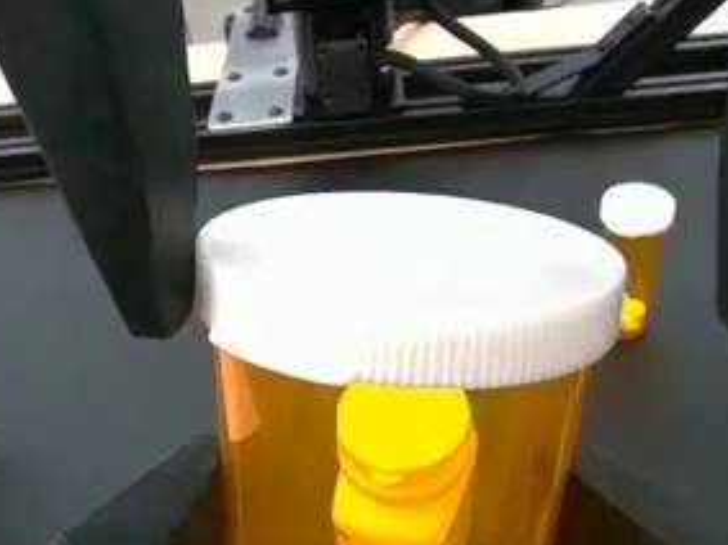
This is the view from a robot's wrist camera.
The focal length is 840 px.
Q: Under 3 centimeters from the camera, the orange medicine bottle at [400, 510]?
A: No.
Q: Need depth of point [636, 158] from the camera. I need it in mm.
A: Depth: 468 millimeters.
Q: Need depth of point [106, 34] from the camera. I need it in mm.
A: The camera is 68 millimeters from point [106, 34].
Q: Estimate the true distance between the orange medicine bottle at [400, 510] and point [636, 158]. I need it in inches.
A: 16.7 inches
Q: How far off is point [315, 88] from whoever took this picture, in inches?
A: Somewhere near 19.5 inches.
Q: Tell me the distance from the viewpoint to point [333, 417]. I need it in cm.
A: Approximately 7.5 centimeters.
